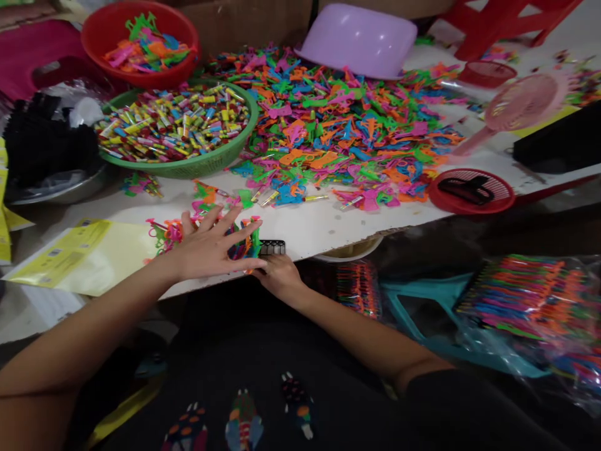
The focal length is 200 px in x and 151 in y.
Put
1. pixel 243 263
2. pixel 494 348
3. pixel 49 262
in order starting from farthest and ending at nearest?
pixel 494 348 → pixel 49 262 → pixel 243 263

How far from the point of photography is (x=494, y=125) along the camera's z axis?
456 mm

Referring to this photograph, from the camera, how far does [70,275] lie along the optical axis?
304 mm

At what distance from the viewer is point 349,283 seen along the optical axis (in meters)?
0.711

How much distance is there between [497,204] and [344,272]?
0.429 metres

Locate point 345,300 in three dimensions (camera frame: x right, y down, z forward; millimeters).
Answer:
(137, 319, 678)

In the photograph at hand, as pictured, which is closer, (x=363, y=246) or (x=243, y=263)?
(x=243, y=263)

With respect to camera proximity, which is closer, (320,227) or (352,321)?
(352,321)

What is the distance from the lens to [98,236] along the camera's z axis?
36.7 cm

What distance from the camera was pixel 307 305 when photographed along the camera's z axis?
317mm

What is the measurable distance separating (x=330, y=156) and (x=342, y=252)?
395 mm

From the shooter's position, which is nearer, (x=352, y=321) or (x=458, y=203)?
(x=352, y=321)

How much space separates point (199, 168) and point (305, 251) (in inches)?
12.68

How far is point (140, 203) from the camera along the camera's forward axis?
416mm

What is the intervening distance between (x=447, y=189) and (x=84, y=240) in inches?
32.51

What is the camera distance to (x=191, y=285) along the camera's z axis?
35.6cm

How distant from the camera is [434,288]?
669mm

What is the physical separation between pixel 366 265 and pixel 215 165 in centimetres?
60.1

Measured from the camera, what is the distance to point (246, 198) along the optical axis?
1.472 ft

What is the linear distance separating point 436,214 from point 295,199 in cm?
30.6

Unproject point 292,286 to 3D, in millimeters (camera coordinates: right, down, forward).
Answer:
(-16, 127, 314)

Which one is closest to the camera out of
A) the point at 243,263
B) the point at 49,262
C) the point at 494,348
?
the point at 243,263

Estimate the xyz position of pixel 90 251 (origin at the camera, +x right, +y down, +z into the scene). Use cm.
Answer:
(-44.7, 7.3, 34.3)
